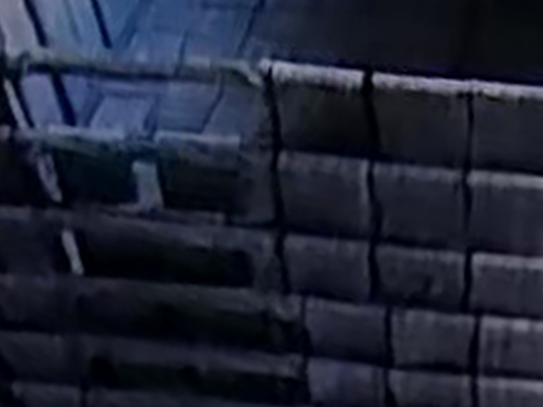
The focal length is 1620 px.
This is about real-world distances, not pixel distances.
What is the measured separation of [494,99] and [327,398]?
13.4 centimetres

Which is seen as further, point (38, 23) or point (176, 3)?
point (176, 3)

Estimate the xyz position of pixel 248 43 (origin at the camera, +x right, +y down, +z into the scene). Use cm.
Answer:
(-1.1, -7.5, 75.9)

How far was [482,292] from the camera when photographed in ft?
1.535

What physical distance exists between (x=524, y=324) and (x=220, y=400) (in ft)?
0.363

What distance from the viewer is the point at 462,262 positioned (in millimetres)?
459

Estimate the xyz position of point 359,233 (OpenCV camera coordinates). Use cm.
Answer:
(2.5, 0.8, 46.1)

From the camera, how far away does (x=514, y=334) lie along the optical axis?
0.478 meters

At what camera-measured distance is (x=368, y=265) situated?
0.469 m

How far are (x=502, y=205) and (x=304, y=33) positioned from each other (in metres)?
0.314

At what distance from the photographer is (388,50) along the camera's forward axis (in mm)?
730

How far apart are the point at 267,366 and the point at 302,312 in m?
0.038

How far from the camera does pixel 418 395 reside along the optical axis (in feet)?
1.655

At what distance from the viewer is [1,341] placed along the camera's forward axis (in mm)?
528

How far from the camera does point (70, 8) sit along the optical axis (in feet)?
2.331

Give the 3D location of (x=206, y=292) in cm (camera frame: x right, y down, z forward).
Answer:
(-2.0, 2.7, 49.4)

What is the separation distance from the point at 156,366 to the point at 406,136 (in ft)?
0.444

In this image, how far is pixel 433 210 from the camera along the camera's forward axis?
450mm

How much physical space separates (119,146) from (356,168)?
0.069 m
